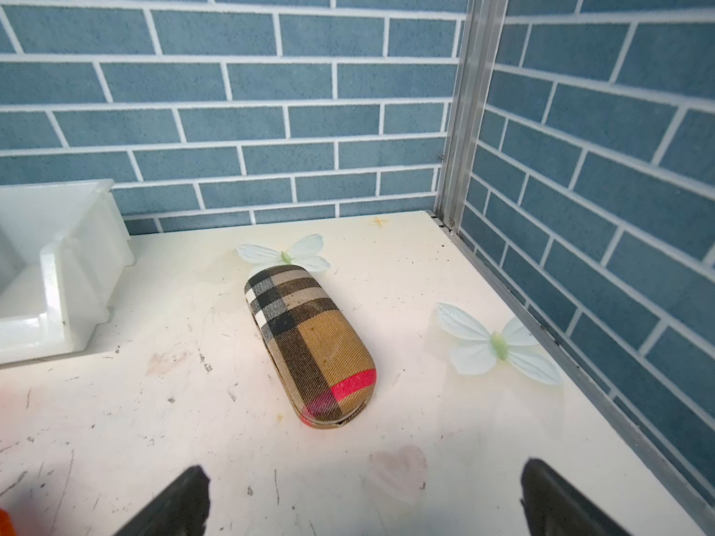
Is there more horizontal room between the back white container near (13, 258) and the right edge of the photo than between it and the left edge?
yes
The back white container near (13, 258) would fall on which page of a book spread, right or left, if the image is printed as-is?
left
